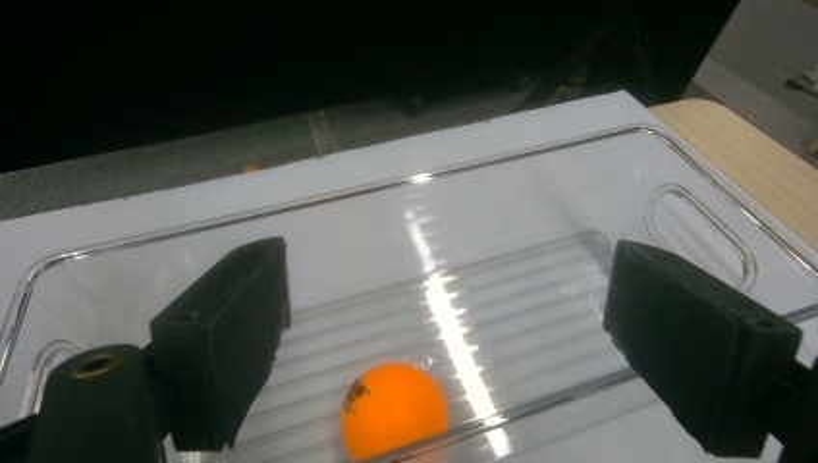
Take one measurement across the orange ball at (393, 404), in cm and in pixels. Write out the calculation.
Physical span: about 3.8 cm
Endpoints: (340, 423), (440, 388)
Span in pixels = sqrt((440 - 340)^2 + (423 - 388)^2) = 106 px
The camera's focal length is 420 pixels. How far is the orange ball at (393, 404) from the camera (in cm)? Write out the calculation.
Depth = focal length * physical span / span in pixels = 420 * 3.8 / 106 = 15.1 cm
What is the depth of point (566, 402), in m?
0.11
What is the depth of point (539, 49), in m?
1.27
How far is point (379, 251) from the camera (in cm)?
21.4
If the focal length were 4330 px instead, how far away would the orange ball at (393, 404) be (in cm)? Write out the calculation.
Depth = focal length * physical span / span in pixels = 4330 * 3.8 / 106 = 155.2 cm
